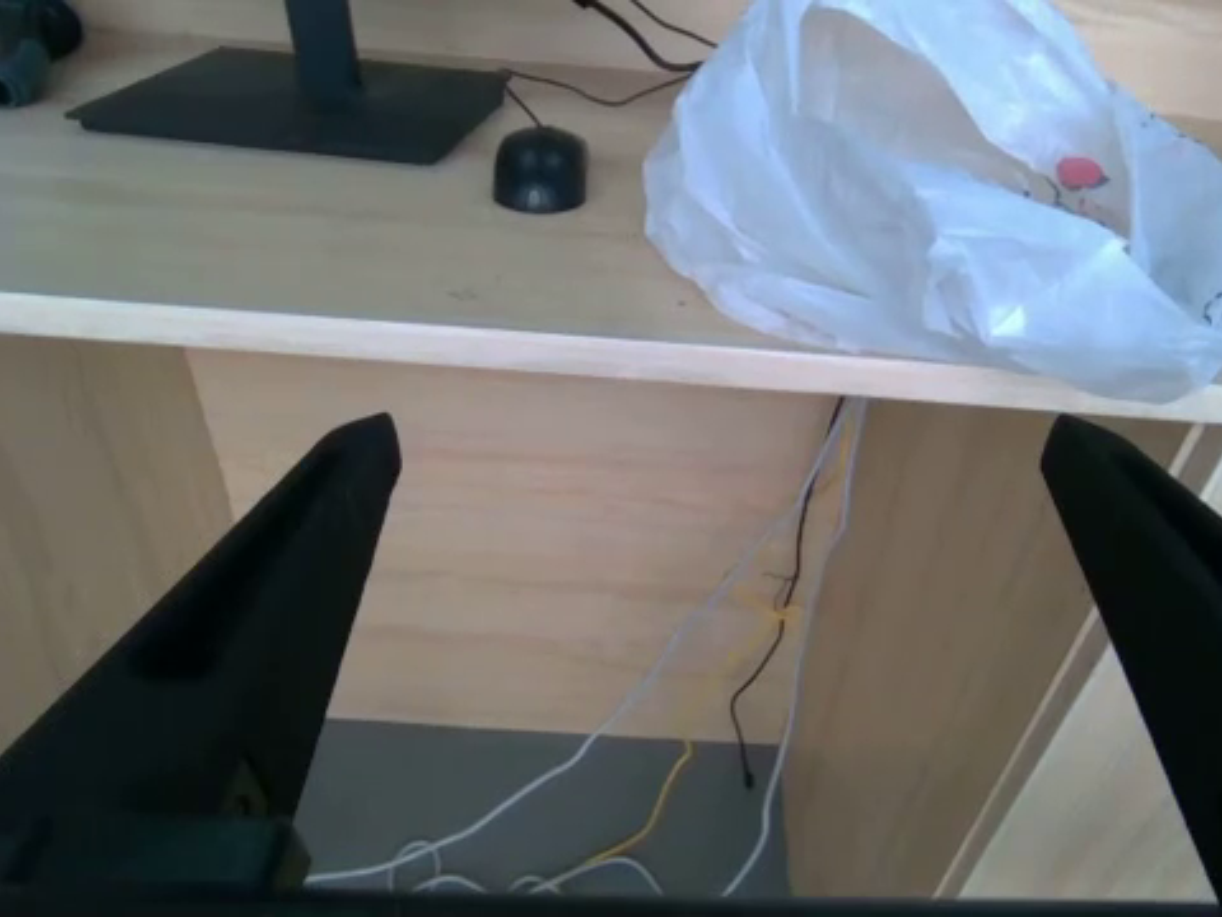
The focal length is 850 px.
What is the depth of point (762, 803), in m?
1.199
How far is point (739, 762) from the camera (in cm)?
123.7
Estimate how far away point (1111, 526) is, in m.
0.112
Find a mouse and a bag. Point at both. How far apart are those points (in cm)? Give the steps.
Mouse: at (540, 179), depth ~ 44.9 cm
Bag: at (930, 202), depth ~ 25.9 cm
Gap in the image plane ~ 16.6 cm
Depth gap = 44.9 - 25.9 = 19.0 cm
Straight-line distance = sqrt(gap in the image plane**2 + depth gap**2) = sqrt(16.6**2 + 19.0**2) = 25.2 cm
